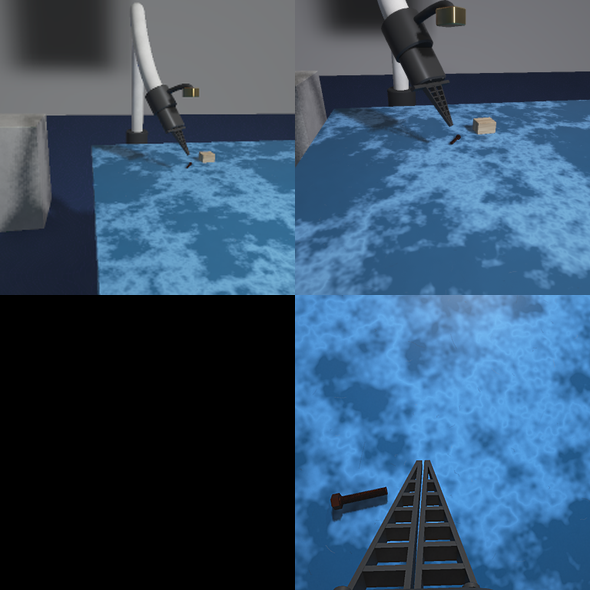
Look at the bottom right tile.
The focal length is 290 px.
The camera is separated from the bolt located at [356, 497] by 8 in.
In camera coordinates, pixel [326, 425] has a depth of 8 in.
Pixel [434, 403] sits 8 in from the camera.
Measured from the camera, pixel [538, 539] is 8 in away.
